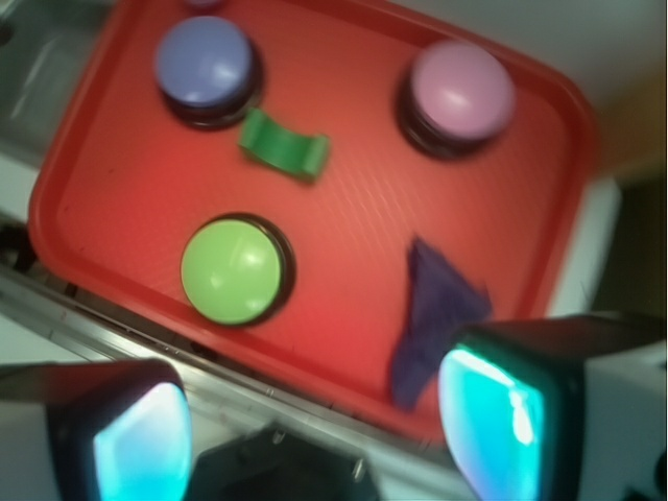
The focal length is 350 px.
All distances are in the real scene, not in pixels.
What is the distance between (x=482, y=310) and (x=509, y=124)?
151 millimetres

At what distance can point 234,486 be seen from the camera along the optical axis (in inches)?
8.86

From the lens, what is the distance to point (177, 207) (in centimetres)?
27.0

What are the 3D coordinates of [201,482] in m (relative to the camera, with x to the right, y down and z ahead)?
(-0.079, 0.156, 0.227)

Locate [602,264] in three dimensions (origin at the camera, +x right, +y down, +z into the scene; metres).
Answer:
(0.228, 0.007, 0.258)

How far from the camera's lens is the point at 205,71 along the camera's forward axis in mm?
239

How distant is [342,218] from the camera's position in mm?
266

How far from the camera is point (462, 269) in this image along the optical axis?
262 millimetres

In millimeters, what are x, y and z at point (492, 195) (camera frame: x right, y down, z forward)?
(137, -47, 265)

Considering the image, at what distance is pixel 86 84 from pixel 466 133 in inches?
11.87

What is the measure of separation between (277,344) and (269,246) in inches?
3.08

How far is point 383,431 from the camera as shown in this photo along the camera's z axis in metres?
0.249

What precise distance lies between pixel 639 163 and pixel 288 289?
261 mm

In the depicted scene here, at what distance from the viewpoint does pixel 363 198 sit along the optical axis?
0.267 metres

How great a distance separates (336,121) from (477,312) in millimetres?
179

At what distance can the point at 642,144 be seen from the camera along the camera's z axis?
21.2 cm

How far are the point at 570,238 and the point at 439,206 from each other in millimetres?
102

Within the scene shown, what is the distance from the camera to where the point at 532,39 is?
0.825 feet
